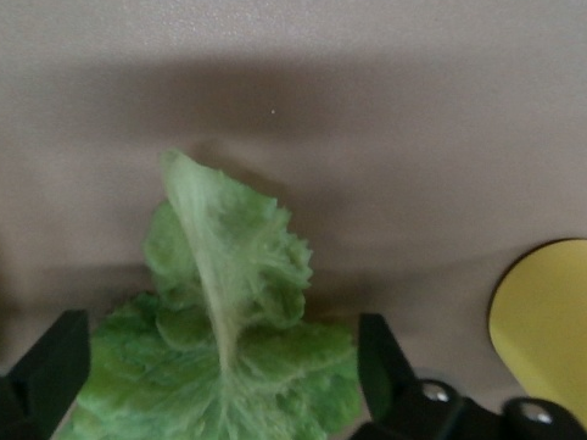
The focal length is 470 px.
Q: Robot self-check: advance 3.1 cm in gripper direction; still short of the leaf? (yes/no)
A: no
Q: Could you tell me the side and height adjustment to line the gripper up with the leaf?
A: 0.7 cm left, then 2.0 cm down
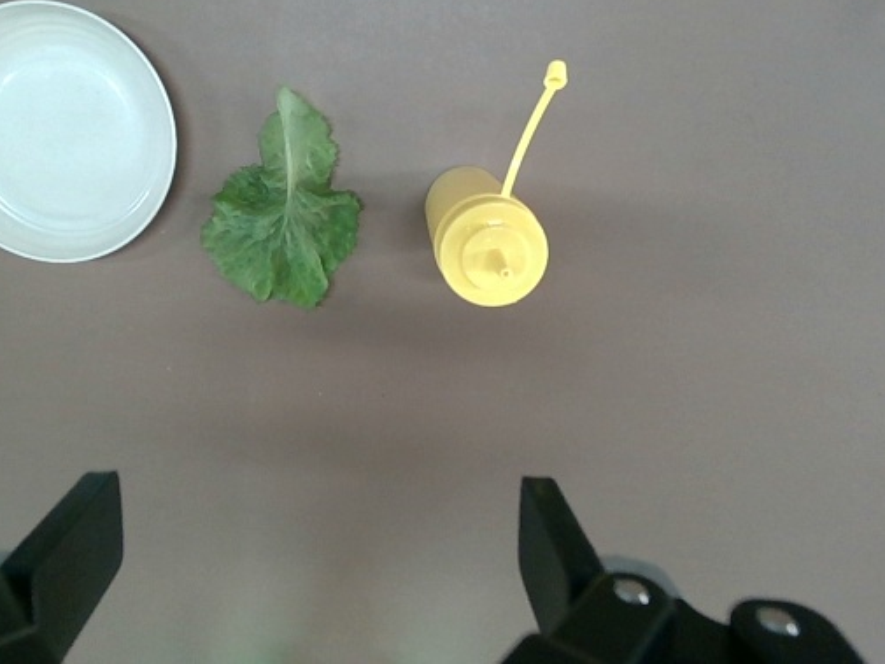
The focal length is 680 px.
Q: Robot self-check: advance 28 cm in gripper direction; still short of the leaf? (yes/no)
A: yes
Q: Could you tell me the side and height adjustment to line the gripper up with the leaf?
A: 5.8 cm left, then 2.9 cm up
